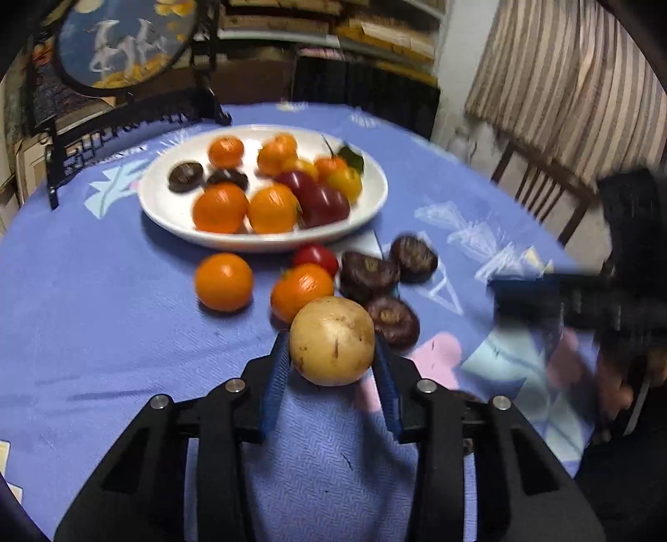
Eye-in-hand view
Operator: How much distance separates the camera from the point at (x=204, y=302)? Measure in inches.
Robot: about 5.5 inches
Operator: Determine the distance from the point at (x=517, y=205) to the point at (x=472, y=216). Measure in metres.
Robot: about 0.177 metres
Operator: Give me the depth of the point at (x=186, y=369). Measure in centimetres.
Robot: about 12.2 centimetres
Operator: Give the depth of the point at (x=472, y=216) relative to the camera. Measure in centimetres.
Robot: about 31.0 centimetres
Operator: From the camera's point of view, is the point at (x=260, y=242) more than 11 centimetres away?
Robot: yes
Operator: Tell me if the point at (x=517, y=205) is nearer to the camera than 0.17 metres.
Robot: no
